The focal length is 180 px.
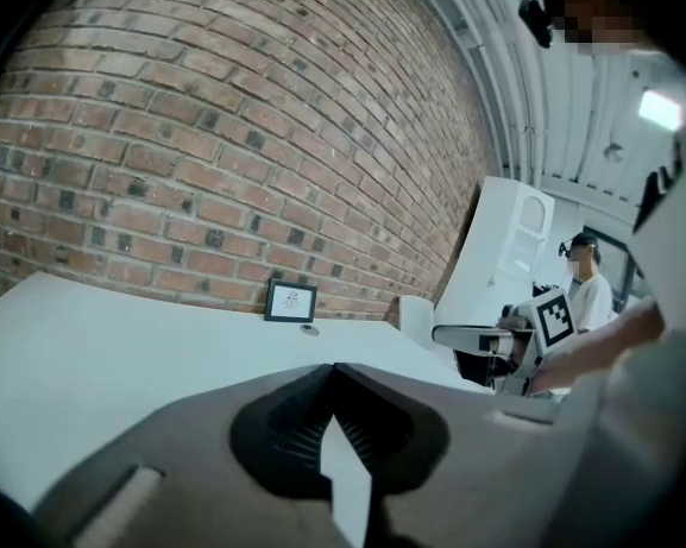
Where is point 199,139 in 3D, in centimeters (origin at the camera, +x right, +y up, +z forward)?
(-28.1, 27.2, 24.7)

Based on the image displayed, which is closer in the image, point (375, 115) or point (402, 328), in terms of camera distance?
point (375, 115)

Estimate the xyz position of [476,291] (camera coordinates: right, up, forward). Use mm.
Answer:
(861, -110, 1019)

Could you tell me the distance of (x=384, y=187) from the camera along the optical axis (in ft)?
1.930

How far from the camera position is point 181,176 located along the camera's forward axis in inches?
10.02

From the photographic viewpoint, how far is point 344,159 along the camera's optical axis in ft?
1.513

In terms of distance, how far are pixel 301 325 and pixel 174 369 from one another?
340 mm

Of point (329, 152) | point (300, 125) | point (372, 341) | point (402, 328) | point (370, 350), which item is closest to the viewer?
point (300, 125)

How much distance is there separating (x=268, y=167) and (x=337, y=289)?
0.430m

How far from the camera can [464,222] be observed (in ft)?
3.867

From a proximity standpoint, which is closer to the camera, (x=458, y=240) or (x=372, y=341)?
(x=372, y=341)

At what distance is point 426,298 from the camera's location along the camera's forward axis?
1.185m

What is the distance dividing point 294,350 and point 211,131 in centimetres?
50.4

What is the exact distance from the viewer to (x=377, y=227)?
639 mm

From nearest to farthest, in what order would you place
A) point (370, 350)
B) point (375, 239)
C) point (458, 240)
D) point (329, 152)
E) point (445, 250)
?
point (329, 152), point (370, 350), point (375, 239), point (445, 250), point (458, 240)

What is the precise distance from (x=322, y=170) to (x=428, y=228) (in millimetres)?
654

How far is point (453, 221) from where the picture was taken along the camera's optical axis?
104.8 centimetres

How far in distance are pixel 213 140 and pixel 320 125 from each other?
259 millimetres

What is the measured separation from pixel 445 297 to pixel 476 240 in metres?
0.446

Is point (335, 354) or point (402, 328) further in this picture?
point (402, 328)

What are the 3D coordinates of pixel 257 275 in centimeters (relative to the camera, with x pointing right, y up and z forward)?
(-22.0, -0.2, 43.4)

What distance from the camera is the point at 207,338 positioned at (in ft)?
0.928

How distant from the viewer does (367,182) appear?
539 mm
